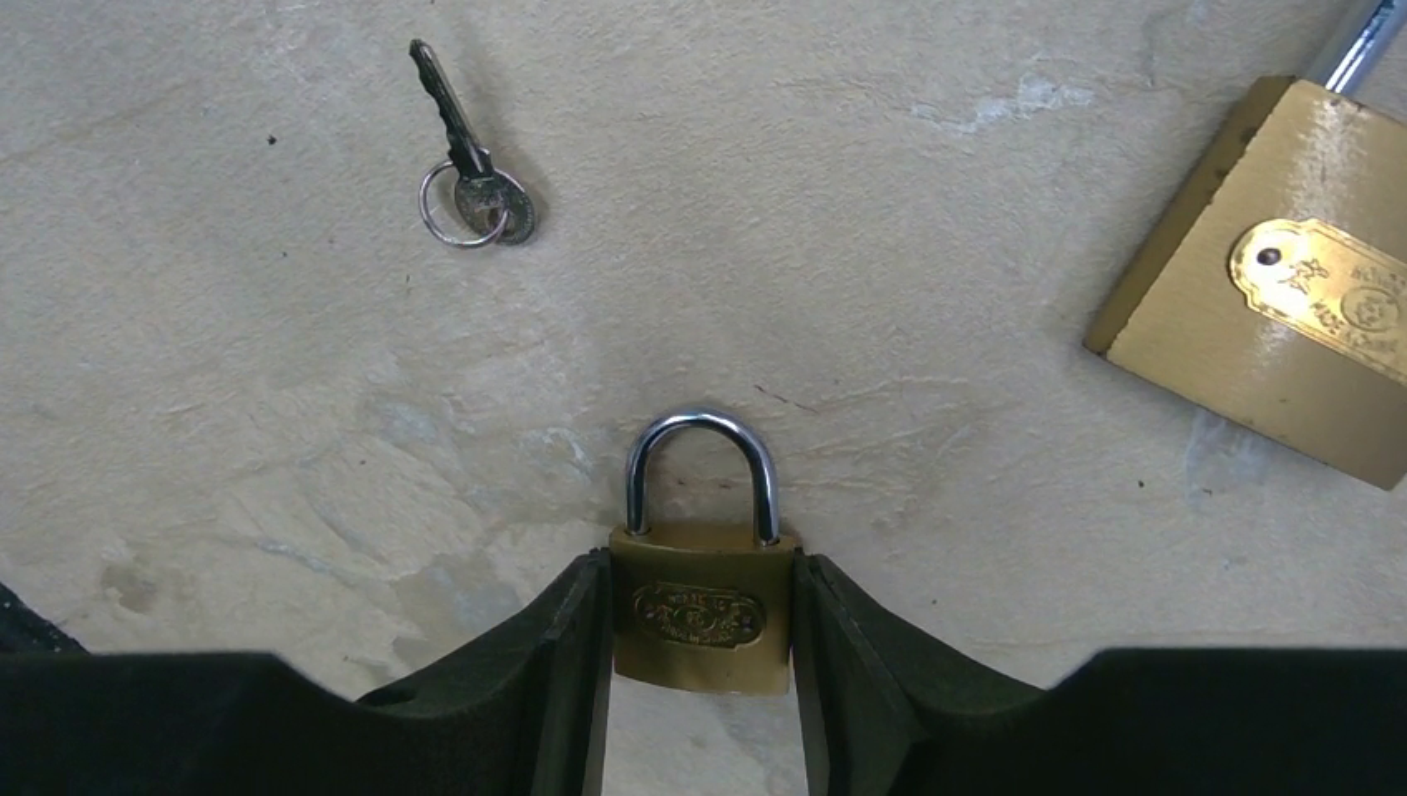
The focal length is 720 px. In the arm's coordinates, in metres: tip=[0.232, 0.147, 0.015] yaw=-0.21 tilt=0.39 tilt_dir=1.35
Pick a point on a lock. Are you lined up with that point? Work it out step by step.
Lock: at (701, 572)
Where the gripper would land: (705, 583)
Gap right in the image ≈ 0.000 m
Gap up in the image ≈ 0.007 m
Image right, in the arm's axes = (cos(yaw), sin(yaw)) = (cos(-0.21), sin(-0.21)) = (0.978, -0.208)
Image up, in the arm's axes = (-sin(yaw), cos(yaw)) = (0.208, 0.978)
Move = gap right × image right + gap up × image up = 0.000 × (0.978, -0.208) + 0.007 × (0.208, 0.978) = (0.001, 0.007) m
Goal = tip + move = (0.232, 0.147) + (0.001, 0.007) = (0.233, 0.154) m
Distance to move = √(0.001² + 0.007²) = 0.007 m
Lined up (within 0.02 m)? 0.007 < 0.02, so yes
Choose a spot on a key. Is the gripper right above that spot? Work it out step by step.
Key: at (495, 208)
Where the gripper would land: (705, 583)
Gap right in the image ≈ -0.036 m
Gap up in the image ≈ 0.074 m
Image right, in the arm's axes = (cos(yaw), sin(yaw)) = (cos(-0.21), sin(-0.21)) = (0.978, -0.208)
Image up, in the arm's axes = (-sin(yaw), cos(yaw)) = (0.208, 0.978)
Move = gap right × image right + gap up × image up = -0.036 × (0.978, -0.208) + 0.074 × (0.208, 0.978) = (-0.020, 0.080) m
Goal = tip + move = (0.232, 0.147) + (-0.020, 0.080) = (0.212, 0.227) m
Distance to move = √((-0.020)² + 0.080²) = 0.082 m
Lined up (within 0.02 m)? 0.082 ≥ 0.02, so no
